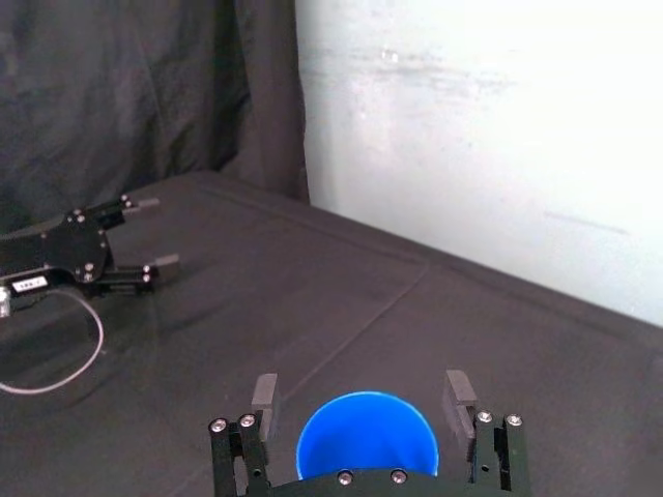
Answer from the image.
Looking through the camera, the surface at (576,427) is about 296 mm away.
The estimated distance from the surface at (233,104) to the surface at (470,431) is 819 mm.
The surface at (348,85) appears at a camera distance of 848 mm.
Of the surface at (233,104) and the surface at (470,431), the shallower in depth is the surface at (470,431).
